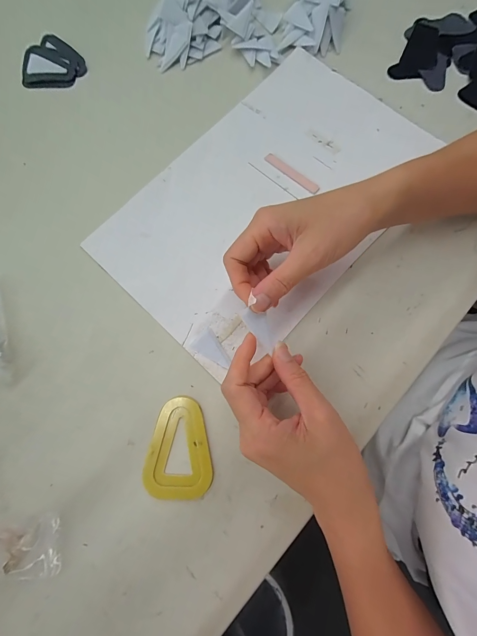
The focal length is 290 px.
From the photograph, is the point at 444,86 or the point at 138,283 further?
the point at 444,86

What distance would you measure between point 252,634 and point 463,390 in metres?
0.81

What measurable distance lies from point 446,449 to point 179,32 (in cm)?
55.0

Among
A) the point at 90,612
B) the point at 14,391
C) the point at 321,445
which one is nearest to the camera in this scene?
the point at 321,445

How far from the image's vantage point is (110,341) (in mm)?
296

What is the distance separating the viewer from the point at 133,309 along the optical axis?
30.0cm

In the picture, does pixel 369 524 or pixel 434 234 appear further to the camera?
pixel 434 234

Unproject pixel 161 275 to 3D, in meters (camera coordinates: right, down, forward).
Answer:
(-0.083, -0.046, 0.309)

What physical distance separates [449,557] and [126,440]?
0.27 meters

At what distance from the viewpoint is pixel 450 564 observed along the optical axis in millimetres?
194

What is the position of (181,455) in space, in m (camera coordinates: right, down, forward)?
(-0.051, 0.125, 0.260)

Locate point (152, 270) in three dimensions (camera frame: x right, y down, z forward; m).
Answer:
(-0.093, -0.051, 0.310)

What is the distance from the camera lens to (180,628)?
23.4 centimetres

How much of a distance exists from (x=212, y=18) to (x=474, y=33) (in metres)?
0.33

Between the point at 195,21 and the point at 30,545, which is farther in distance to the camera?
the point at 195,21

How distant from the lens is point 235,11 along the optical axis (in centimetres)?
36.9

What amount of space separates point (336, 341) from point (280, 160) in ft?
0.71

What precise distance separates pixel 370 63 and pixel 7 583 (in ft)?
2.19

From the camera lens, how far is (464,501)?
0.20 meters

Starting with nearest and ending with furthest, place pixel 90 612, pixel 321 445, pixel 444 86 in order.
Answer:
pixel 321 445 < pixel 90 612 < pixel 444 86

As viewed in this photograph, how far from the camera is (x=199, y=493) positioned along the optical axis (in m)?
0.25

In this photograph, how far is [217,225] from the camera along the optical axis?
318 millimetres

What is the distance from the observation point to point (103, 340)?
11.70 inches
